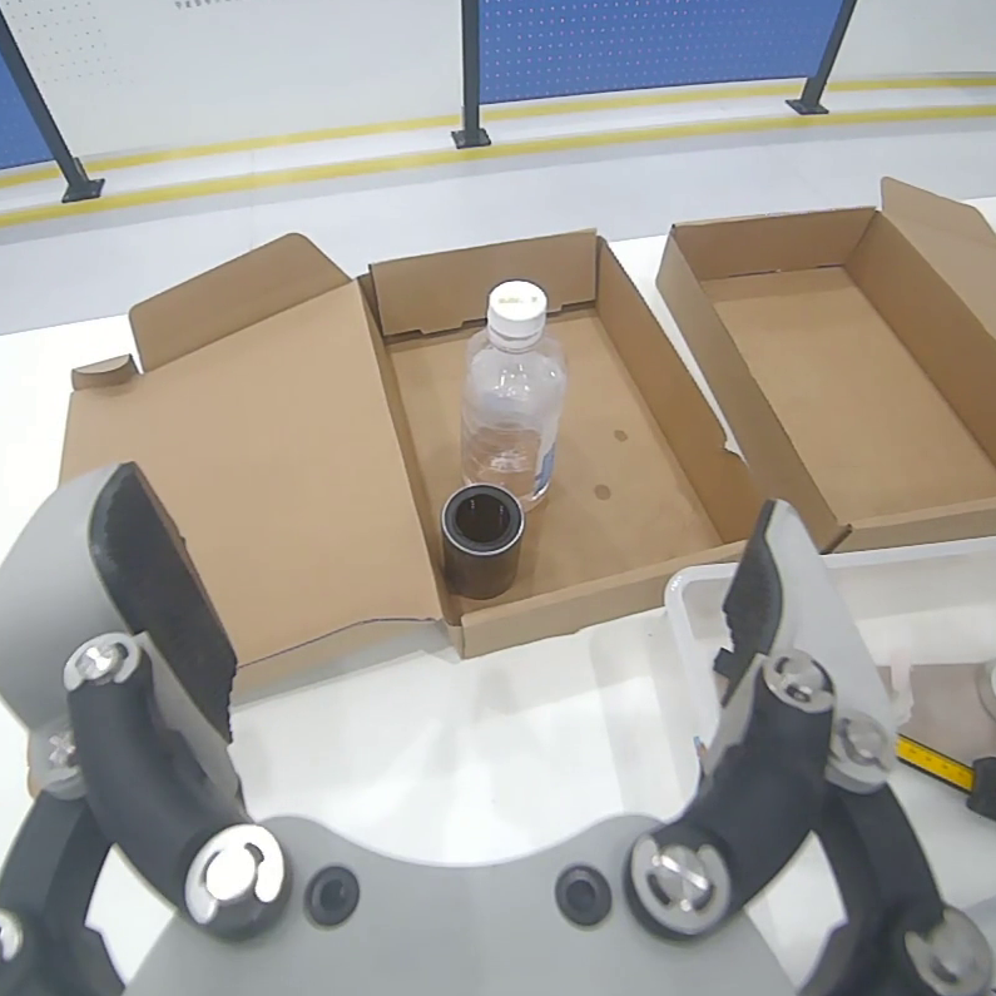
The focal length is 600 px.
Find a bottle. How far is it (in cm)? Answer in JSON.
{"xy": [511, 361], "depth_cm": 32.8}
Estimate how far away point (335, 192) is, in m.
2.162
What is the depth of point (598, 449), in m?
0.479
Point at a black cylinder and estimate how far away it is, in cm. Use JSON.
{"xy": [484, 521], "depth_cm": 38.6}
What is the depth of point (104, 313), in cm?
182.2
